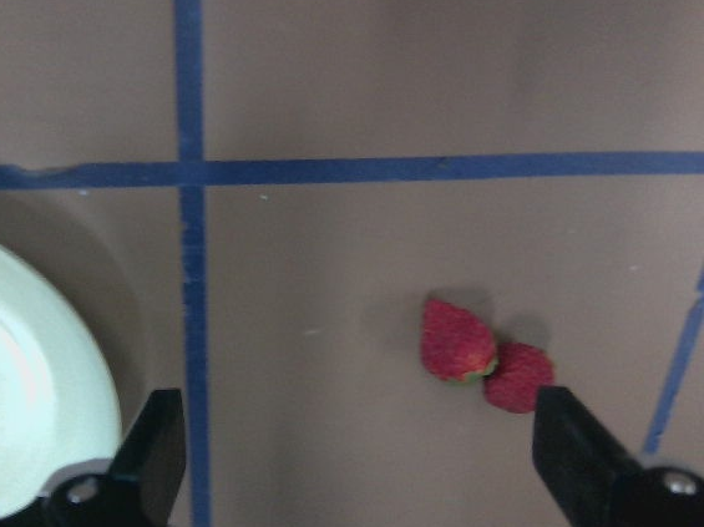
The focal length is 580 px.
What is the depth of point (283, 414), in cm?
27.3
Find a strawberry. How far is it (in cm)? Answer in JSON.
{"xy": [459, 349], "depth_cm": 24.8}
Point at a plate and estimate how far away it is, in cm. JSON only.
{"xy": [13, 399], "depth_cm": 23.0}
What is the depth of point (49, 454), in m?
0.24
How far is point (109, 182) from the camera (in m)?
0.22
